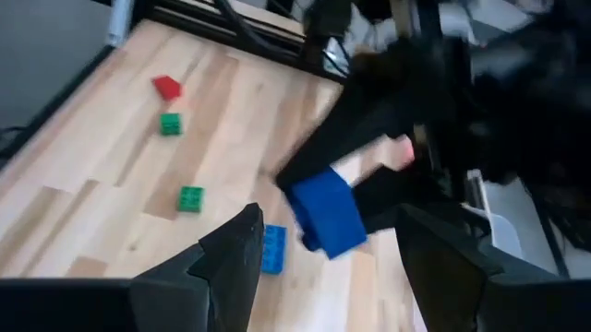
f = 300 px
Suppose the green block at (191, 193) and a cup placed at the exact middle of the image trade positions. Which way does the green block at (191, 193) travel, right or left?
Right.
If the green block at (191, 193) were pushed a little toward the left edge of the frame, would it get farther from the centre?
Yes.
